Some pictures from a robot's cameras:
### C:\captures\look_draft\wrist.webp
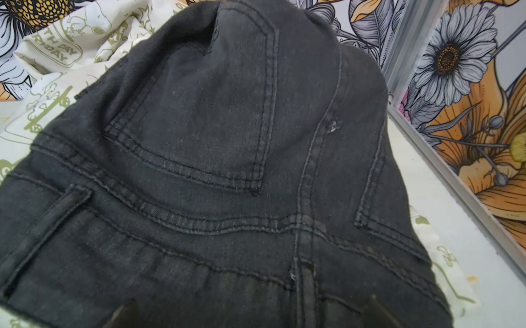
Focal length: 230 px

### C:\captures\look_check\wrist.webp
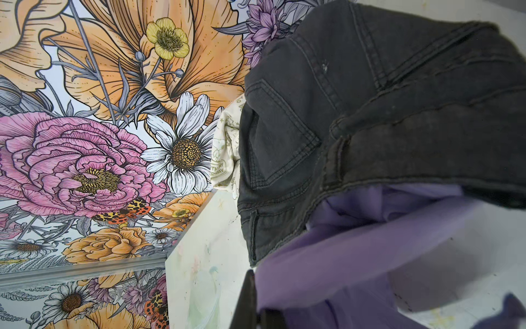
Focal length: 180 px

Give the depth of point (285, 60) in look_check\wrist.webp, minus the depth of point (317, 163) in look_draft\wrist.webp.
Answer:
74 millimetres
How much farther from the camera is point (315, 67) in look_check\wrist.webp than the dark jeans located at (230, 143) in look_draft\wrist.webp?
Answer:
53 millimetres
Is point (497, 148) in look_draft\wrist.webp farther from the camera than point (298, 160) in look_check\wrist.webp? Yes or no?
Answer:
yes
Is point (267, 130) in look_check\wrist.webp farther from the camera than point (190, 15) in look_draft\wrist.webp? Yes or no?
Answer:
yes
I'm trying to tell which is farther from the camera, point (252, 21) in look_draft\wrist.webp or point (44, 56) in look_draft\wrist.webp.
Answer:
point (44, 56) in look_draft\wrist.webp
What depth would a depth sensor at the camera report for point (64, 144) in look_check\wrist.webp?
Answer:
377 millimetres
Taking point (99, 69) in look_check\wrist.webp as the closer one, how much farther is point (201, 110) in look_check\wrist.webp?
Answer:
116 millimetres
